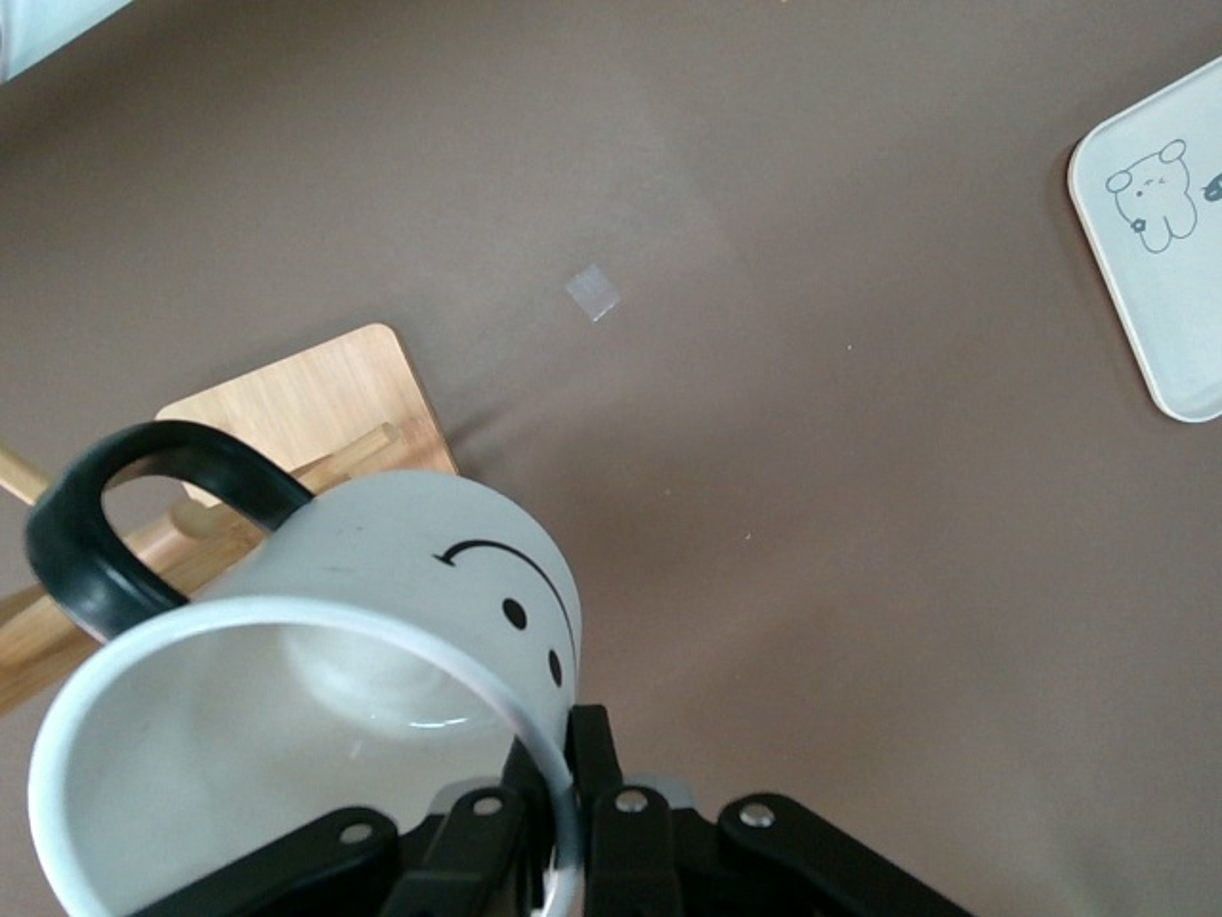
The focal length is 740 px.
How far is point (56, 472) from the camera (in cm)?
46.2
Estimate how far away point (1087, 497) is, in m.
0.523
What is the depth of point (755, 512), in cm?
50.4
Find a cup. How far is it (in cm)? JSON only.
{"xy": [367, 663], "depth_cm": 20.4}
